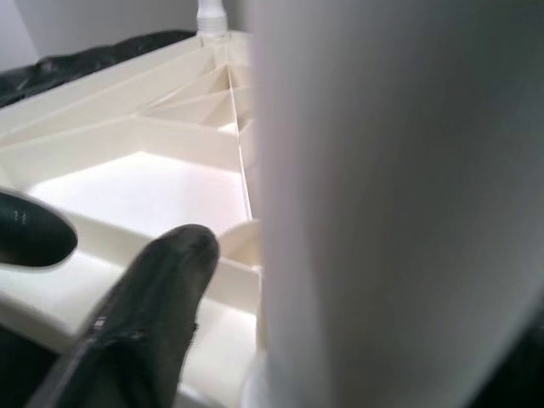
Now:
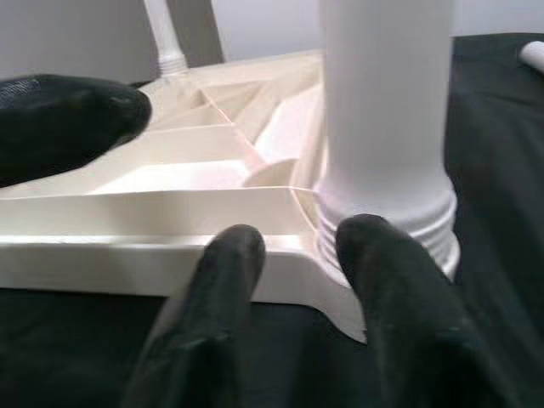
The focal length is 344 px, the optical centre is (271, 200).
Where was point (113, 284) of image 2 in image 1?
[45, 340]
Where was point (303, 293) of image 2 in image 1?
out of view
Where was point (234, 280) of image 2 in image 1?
on the gripper
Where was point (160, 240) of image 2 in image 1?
hidden
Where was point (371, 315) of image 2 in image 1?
on the gripper
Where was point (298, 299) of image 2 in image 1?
out of view
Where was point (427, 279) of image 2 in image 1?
on the gripper
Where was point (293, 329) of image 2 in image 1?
out of view
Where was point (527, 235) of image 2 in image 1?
out of view
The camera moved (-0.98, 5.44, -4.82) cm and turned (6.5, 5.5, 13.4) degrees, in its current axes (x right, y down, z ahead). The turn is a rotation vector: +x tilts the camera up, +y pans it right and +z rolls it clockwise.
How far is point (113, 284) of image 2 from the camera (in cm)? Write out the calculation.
Match in image 1: (45, 340)
Lens distortion: small
With the camera's turn undone = (45, 340) rotated by (-6.5, -5.5, -13.4) degrees = (27, 461)
Disparity in y = 461 - 284 = 177 px
Pixels from centre = 461 - 200 = 261 px
Depth = (focal length * move down - pixels from centre * move ahead) / disparity = (344 * 5.44 - 261 * (-4.82)) / 177 = (1871.36 - (-1258.02)) / 177 = 3129.38 / 177 = 17.7 cm
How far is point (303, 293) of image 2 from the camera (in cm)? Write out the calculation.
Match in image 1: out of view, so can't triangulate
Estimated depth ≈ 15.3 cm
